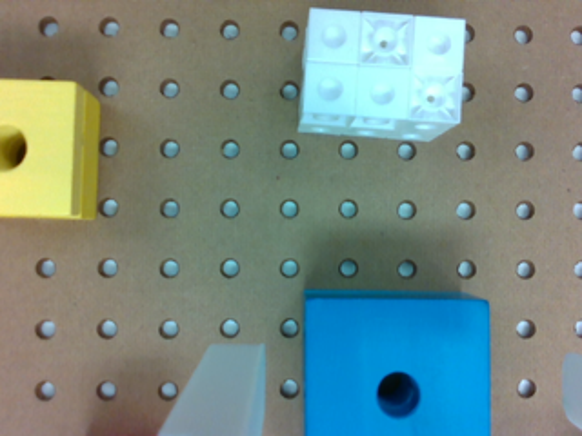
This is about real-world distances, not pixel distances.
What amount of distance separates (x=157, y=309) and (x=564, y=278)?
17.5 cm

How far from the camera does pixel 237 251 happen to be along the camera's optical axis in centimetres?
23.7

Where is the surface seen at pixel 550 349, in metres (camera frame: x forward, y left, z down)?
(0.242, -0.111, 0.057)

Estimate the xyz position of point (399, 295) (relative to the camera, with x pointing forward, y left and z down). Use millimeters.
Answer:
(225, -43, 32)

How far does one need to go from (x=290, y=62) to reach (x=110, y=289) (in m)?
0.12

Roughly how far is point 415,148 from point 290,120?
0.06 m

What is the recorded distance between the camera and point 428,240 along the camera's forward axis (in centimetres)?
24.1

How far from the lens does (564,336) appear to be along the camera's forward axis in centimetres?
24.3

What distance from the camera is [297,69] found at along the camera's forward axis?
24.0 centimetres

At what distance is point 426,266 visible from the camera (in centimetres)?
24.0

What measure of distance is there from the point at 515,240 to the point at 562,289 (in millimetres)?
29

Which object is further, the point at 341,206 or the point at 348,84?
the point at 341,206

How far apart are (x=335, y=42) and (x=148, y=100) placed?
8.6cm

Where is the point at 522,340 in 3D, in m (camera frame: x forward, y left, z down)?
(0.242, -0.099, 0.053)

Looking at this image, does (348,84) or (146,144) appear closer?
(348,84)

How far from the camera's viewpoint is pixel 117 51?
0.24 meters

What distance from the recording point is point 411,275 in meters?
0.24

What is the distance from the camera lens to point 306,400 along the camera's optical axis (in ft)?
0.68

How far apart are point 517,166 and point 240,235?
0.404ft

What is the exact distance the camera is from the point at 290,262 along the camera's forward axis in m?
0.24
